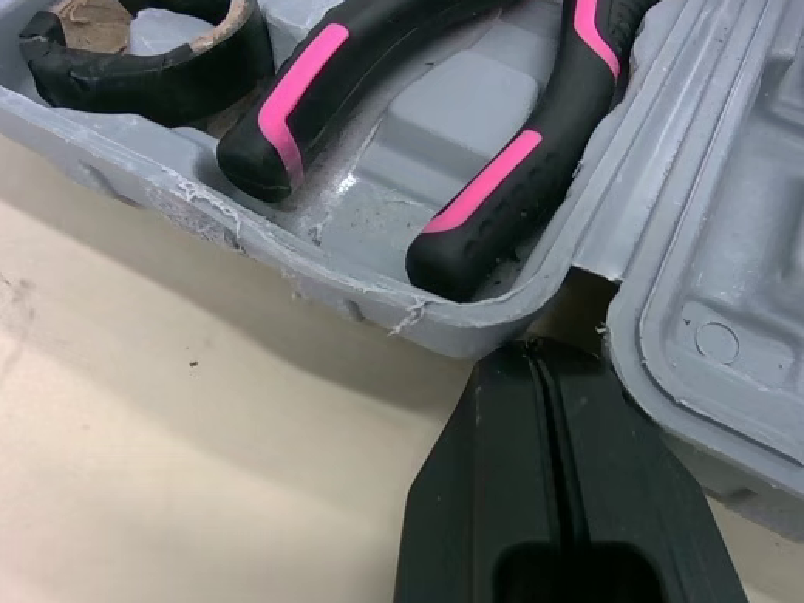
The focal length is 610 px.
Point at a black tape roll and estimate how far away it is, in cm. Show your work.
Pixel: (178, 87)
Edge pixels: (34, 78), (263, 19)
Apparent size = sqrt((263 - 34)^2 + (78 - 19)^2) = 236 px
Actual size: about 4.0 cm
Distance from the camera = focal length * actual size / apparent size = 610 * 4.0 / 236 = 10.3 cm
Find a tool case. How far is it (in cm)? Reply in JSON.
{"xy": [772, 198], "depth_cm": 11.2}
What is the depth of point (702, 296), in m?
0.10
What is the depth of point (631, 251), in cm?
9.1
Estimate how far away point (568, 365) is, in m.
0.08
